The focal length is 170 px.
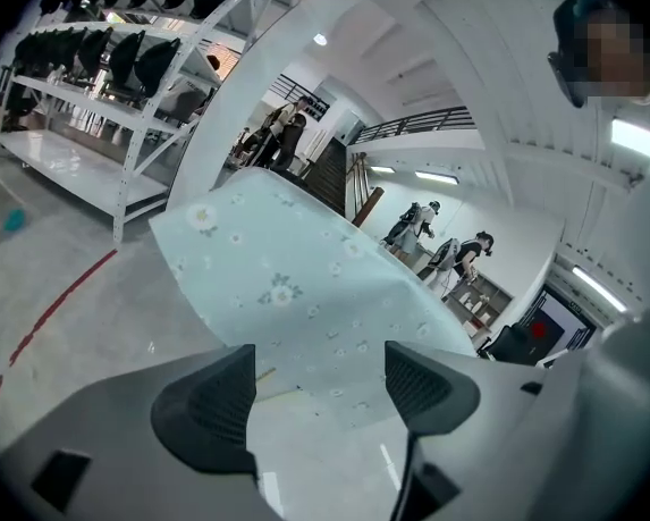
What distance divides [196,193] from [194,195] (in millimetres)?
23

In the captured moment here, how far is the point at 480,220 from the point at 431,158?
1.607m

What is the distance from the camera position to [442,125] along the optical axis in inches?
104.01

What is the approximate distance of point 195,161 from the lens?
899 millimetres

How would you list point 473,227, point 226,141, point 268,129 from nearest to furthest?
point 226,141 < point 268,129 < point 473,227

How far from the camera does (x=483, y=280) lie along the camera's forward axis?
2.187m

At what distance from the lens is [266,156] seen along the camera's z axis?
2273mm

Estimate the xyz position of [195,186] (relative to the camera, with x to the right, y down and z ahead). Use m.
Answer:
(-0.915, -0.529, 0.997)

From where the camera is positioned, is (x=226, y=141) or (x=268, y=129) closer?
(x=226, y=141)

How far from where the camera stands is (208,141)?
2.852 feet

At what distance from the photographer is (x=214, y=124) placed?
823 mm

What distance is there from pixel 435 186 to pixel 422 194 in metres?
0.369

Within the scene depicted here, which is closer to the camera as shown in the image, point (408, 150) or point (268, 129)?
point (268, 129)

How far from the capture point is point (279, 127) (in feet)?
6.674

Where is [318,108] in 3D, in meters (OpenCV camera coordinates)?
(-0.284, -6.443, 5.892)

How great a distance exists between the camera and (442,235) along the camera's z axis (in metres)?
3.123

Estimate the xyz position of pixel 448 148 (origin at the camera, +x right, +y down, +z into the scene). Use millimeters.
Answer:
(2069, -1899, 2219)

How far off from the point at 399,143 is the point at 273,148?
2917 mm

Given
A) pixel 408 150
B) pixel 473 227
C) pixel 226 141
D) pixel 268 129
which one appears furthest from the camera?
pixel 408 150

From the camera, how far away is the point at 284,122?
1942 mm

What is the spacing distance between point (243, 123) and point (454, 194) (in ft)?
13.523

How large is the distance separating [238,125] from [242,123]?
0.033 m
